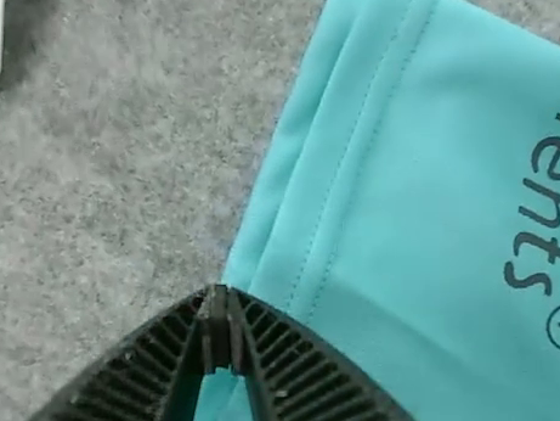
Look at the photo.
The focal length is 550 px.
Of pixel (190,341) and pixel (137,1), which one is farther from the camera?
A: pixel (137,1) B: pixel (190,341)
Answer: A: pixel (137,1)
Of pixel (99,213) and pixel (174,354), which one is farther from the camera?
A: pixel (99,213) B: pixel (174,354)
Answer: A: pixel (99,213)
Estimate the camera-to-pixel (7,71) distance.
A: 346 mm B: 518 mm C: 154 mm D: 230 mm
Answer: C: 154 mm
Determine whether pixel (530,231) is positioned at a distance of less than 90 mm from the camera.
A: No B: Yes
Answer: A: No
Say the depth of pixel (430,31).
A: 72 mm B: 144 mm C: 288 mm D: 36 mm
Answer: B: 144 mm
